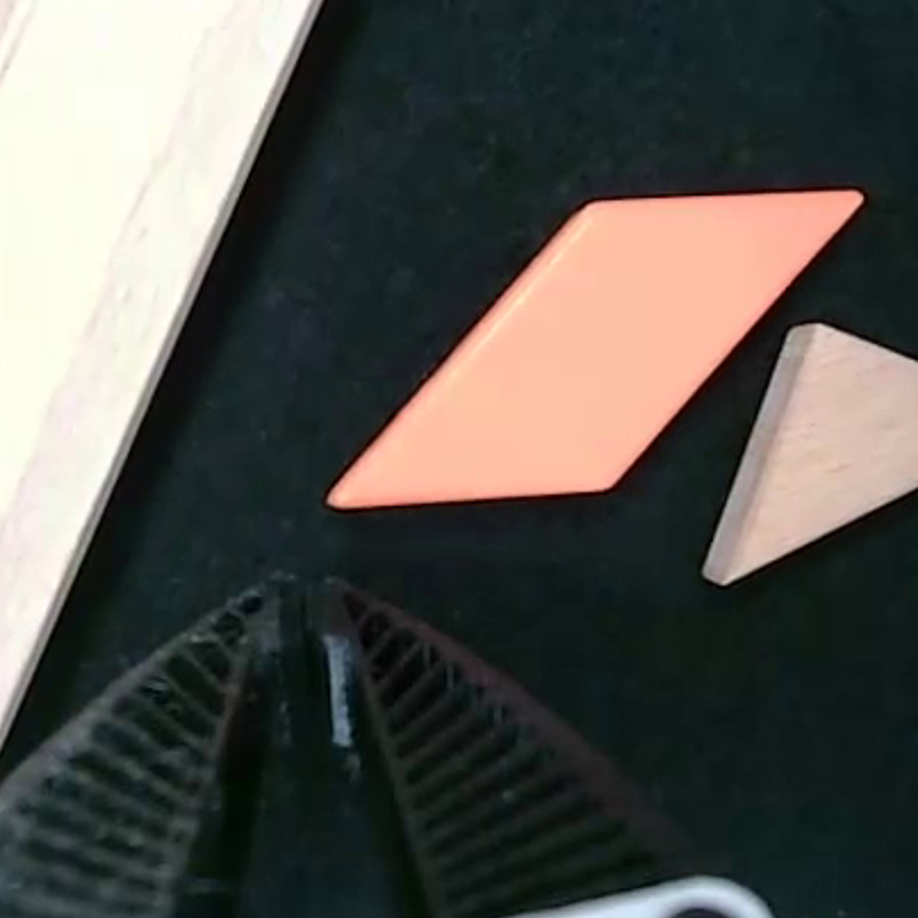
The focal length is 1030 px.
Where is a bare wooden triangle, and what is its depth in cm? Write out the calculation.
Position in the image: (859, 445)
Edges: (793, 330), (883, 507)
Size in pixels = sqrt((883 - 793)^2 + (507 - 330)^2) = 199 px
Real size ≈ 2.6 cm
Depth = focal length * real size / size in pixels = 1030 * 2.6 / 199 = 13.5 cm
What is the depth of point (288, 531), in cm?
13.4
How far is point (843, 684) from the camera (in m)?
0.143
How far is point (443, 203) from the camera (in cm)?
13.3
